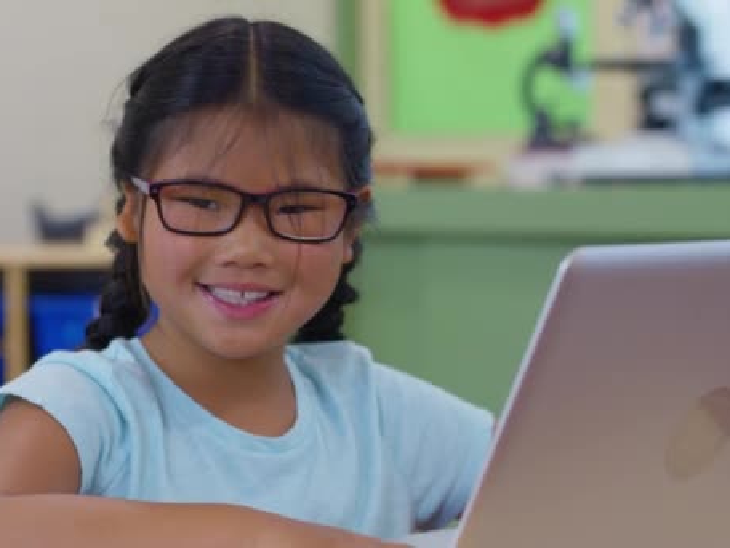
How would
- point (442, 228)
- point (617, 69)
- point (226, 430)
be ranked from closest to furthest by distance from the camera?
point (226, 430) < point (442, 228) < point (617, 69)

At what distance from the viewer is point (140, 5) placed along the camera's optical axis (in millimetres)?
3502

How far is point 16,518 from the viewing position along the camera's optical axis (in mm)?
774

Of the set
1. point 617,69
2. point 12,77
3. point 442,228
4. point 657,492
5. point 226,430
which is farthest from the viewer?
point 12,77

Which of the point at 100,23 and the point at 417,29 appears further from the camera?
the point at 100,23

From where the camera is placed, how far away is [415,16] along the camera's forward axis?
2954 millimetres

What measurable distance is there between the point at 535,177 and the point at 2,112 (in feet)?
5.77

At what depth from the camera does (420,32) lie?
2953 millimetres

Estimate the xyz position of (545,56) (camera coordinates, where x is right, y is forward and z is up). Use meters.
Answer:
(0.34, 2.81, 0.42)

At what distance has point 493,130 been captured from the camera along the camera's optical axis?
2.89m

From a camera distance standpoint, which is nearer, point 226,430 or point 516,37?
point 226,430

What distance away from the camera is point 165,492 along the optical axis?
0.95 m

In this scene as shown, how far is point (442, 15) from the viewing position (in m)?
2.94

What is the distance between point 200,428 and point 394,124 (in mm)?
2033

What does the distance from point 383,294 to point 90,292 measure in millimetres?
1187

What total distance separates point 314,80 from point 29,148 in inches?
102

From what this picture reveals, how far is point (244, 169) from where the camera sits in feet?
2.95

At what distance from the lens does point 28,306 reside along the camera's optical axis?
115 inches

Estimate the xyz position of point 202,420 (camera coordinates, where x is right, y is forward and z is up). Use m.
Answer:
(-0.11, 0.99, -0.10)

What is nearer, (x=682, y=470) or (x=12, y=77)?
(x=682, y=470)

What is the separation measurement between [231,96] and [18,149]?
8.58 ft

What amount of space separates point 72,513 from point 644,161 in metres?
1.20

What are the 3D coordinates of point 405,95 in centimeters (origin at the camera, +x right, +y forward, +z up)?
(8, 297, 36)
